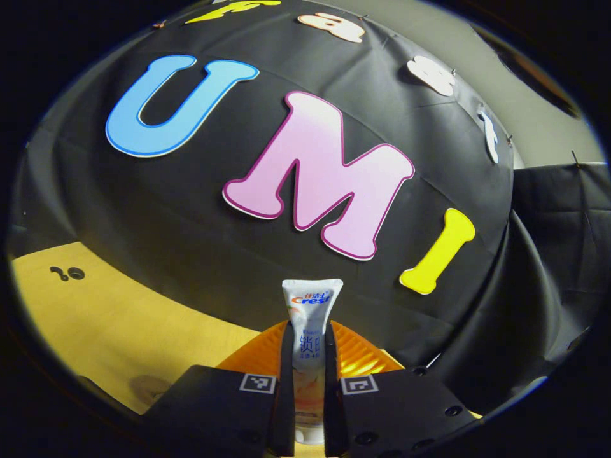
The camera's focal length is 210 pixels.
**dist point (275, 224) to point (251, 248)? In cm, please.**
Approx. 7.4cm

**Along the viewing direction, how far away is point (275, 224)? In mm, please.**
Approx. 391mm

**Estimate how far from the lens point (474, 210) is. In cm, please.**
Approx. 50.9cm

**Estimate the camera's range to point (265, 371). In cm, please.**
Approx. 7.2cm

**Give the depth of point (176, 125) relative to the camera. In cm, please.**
Approx. 28.4cm

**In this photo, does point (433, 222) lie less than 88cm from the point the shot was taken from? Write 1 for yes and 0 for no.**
1

